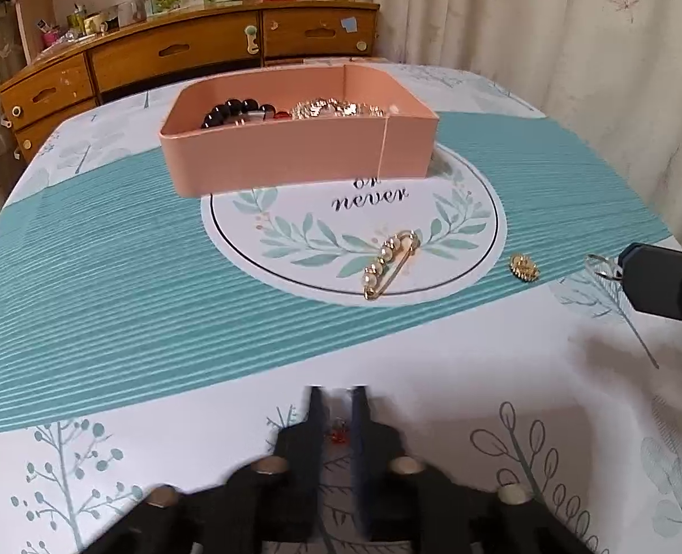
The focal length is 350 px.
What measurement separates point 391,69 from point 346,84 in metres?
0.203

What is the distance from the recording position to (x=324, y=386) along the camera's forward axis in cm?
13.5

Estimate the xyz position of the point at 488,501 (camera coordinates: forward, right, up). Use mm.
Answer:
(63, 35, -51)

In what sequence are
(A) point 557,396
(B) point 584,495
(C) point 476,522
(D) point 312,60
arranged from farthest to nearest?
(D) point 312,60 > (A) point 557,396 > (B) point 584,495 > (C) point 476,522

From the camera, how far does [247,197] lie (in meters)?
0.213

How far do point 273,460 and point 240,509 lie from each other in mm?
19

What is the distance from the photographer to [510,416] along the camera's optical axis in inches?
5.10

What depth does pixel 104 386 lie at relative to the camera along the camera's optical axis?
12.5 cm

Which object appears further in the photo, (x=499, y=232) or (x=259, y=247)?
(x=499, y=232)

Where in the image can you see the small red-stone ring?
(338, 434)

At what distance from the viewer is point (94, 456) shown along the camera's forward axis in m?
0.103

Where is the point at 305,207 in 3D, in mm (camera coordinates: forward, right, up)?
(208, -21, 42)

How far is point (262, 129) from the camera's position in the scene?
0.620 ft

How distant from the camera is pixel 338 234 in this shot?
19.4 cm

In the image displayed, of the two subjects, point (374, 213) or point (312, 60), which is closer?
point (374, 213)

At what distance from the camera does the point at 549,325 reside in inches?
6.41

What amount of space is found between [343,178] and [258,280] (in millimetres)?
101

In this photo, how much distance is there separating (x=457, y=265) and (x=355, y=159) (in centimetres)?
9.5
